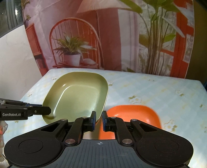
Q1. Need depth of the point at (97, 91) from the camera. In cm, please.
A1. 19.7 centimetres

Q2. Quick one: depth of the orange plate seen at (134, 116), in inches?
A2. 10.0 inches

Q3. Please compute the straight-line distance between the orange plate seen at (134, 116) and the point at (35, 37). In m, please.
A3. 0.929 metres

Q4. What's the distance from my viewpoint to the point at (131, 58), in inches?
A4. 19.3 inches

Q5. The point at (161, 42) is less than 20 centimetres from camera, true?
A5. no

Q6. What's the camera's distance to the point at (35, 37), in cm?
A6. 61.3 centimetres

